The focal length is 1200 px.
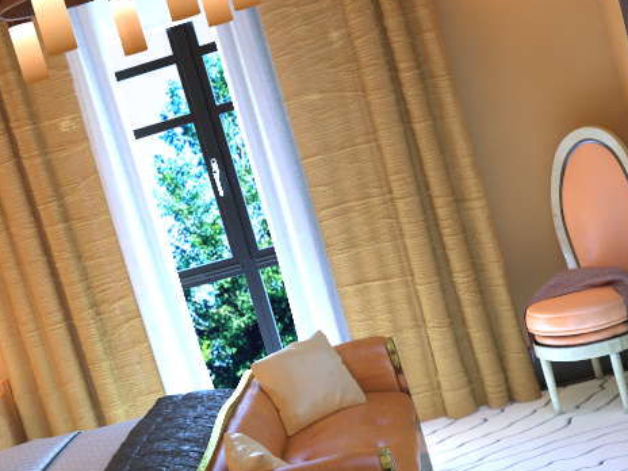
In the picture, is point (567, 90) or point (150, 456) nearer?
point (150, 456)

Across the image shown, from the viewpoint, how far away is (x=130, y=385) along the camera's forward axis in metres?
5.77

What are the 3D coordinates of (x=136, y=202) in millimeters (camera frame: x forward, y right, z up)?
(5693, -851, 159)

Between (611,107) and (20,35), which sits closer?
(20,35)

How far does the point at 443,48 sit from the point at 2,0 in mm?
2375

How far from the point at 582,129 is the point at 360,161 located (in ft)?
3.21

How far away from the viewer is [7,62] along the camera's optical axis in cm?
551

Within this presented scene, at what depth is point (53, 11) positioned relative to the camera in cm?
326

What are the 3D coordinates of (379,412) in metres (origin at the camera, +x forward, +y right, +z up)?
(4.63, 0.25, -0.68)

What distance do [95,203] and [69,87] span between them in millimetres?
557

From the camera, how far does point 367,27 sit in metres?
5.36

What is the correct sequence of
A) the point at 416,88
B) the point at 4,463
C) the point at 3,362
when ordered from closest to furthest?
the point at 4,463, the point at 416,88, the point at 3,362

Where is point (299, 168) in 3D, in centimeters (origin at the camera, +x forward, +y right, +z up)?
(564, -7, 31)

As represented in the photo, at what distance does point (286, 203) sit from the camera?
556cm

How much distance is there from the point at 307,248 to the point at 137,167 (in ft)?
2.95

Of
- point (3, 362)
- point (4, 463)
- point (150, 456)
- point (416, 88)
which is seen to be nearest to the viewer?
point (150, 456)

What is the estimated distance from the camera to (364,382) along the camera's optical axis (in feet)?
16.2

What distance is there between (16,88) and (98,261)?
90cm

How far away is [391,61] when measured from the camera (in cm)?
546

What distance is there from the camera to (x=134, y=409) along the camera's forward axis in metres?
5.78

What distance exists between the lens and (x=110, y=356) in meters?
5.74

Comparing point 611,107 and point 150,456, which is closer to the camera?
point 150,456

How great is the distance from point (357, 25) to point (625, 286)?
160 cm
